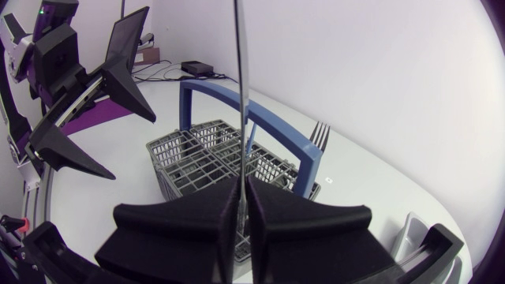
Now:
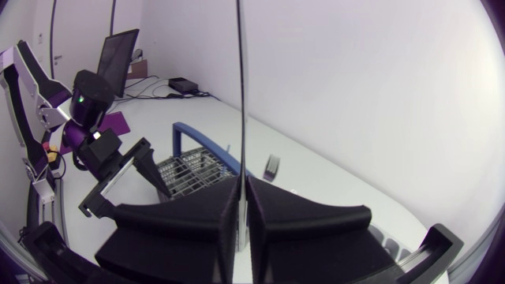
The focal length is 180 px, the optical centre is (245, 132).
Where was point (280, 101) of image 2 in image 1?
[306, 80]
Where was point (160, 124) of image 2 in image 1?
[170, 103]
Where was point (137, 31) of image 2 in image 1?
[147, 9]
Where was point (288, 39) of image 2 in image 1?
[313, 13]
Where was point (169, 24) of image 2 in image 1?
[181, 8]
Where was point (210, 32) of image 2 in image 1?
[225, 11]
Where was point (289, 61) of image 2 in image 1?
[315, 35]
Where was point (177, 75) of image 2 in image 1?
[191, 58]
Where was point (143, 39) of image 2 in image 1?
[155, 26]
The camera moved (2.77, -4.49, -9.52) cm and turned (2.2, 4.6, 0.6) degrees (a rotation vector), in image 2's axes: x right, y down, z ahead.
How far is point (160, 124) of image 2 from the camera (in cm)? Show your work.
Same point in image 1: (170, 103)
Lens distortion: too large to triangulate
Estimated depth ≈ 72.1 cm
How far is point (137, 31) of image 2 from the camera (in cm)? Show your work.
Same point in image 1: (147, 9)
Lens distortion: too large to triangulate
Estimated depth ≈ 69.5 cm
